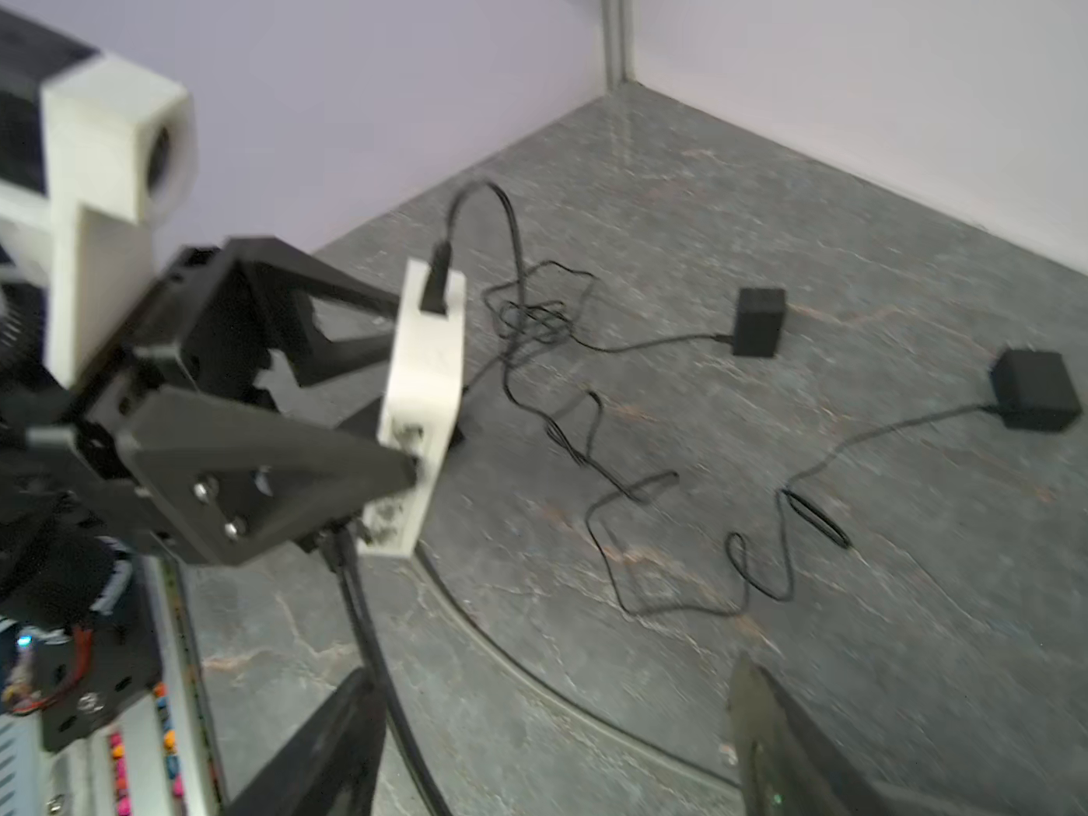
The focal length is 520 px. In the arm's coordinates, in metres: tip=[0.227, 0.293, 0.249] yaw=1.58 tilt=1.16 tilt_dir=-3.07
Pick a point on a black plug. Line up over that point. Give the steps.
Black plug: pixel (438, 282)
Where the gripper would land: (620, 801)
Offset right in the image ≈ -0.043 m
Offset up in the image ≈ 0.130 m
Image right, in the arm's axes = (cos(yaw), sin(yaw)) = (cos(1.58), sin(1.58)) = (-0.009, 1.000)
Image up, in the arm's axes = (-sin(yaw), cos(yaw)) = (-1.000, -0.009)
Move = offset right * image right + offset up * image up = -0.043 * (-0.009, 1.000) + 0.130 * (-1.000, -0.009) = (-0.130, -0.044) m
Target = tip + move = (0.227, 0.293) + (-0.130, -0.044) = (0.097, 0.249) m
Length of the move = sqrt((-0.130)^2 + (-0.044)^2) = 0.137 m
Lined up to begin with (within 0.02 m)? 0.137 >= 0.02, so no
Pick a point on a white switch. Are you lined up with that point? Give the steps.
White switch: pixel (425, 369)
Where the gripper would land: (620, 801)
Offset right in the image ≈ -0.043 m
Offset up in the image ≈ 0.093 m
Image right, in the arm's axes = (cos(yaw), sin(yaw)) = (cos(1.58), sin(1.58)) = (-0.009, 1.000)
Image up, in the arm's axes = (-sin(yaw), cos(yaw)) = (-1.000, -0.009)
Move = offset right * image right + offset up * image up = -0.043 * (-0.009, 1.000) + 0.093 * (-1.000, -0.009) = (-0.093, -0.044) m
Target = tip + move = (0.227, 0.293) + (-0.093, -0.044) = (0.134, 0.249) m
Length of the move = sqrt((-0.093)^2 + (-0.044)^2) = 0.103 m
Lined up (within 0.02 m)? 0.103 >= 0.02, so no
